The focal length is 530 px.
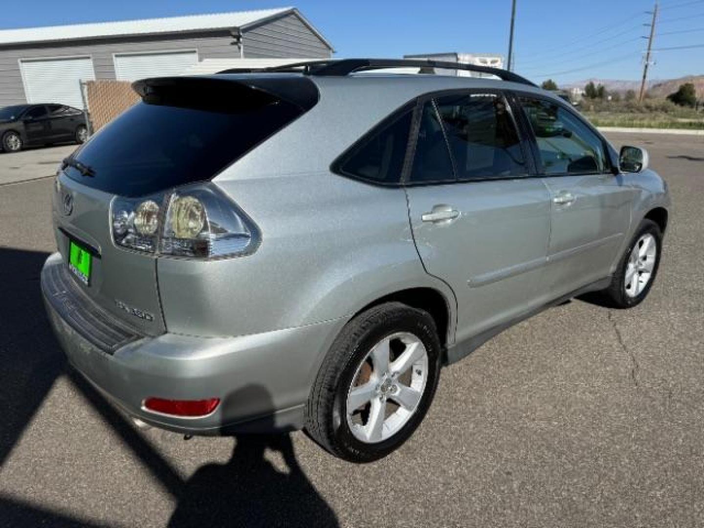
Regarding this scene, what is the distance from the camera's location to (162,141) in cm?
225

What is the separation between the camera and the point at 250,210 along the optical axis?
6.15ft

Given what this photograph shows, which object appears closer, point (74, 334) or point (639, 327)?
point (74, 334)

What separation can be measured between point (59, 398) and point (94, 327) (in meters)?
1.13

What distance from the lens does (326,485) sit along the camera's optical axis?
2.35m

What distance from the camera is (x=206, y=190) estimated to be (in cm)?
186

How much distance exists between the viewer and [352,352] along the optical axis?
2.18m

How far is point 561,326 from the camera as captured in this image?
395 centimetres

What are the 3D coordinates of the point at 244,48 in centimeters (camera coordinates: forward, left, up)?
(2016, 408, 816)

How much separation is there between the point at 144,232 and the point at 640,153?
11.2 feet

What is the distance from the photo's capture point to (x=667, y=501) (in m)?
2.24

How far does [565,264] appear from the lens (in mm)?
3297

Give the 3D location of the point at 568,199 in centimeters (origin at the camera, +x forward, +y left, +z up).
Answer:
(314, -128, 38)

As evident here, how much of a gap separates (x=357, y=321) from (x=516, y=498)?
101 centimetres

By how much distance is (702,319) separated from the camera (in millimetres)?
4070

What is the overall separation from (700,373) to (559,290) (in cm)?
97

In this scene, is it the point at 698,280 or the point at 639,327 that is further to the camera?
the point at 698,280

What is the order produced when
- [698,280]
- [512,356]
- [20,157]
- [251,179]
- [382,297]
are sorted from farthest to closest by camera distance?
[20,157] → [698,280] → [512,356] → [382,297] → [251,179]

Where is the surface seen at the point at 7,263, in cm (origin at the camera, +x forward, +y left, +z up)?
(529, 342, 1)

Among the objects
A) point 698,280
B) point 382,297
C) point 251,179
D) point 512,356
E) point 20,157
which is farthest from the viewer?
point 20,157

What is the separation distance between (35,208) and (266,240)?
7755mm

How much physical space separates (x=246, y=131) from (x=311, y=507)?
1551mm

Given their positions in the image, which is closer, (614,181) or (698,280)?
(614,181)
